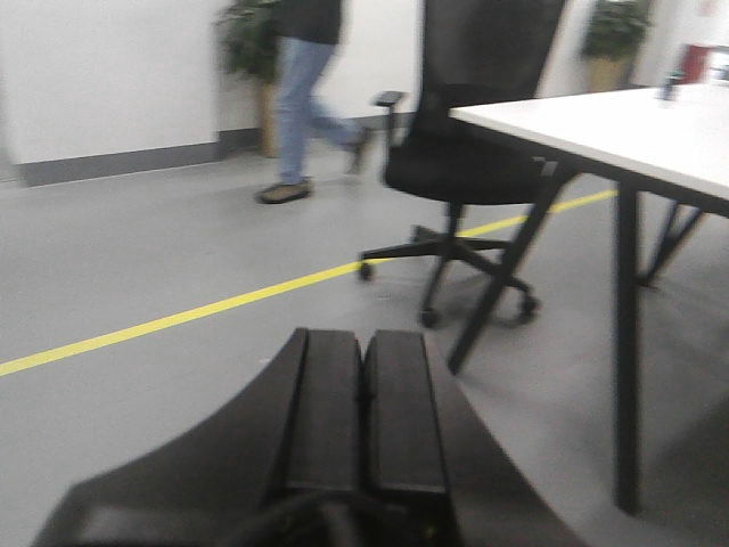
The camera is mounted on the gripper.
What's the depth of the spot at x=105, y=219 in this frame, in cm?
237.1 centimetres
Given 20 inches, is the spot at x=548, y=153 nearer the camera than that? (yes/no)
no
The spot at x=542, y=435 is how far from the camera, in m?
1.341 metres
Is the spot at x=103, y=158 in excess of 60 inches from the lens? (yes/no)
yes
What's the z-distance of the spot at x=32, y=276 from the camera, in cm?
197.3 centimetres
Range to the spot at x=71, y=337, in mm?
1600 millimetres
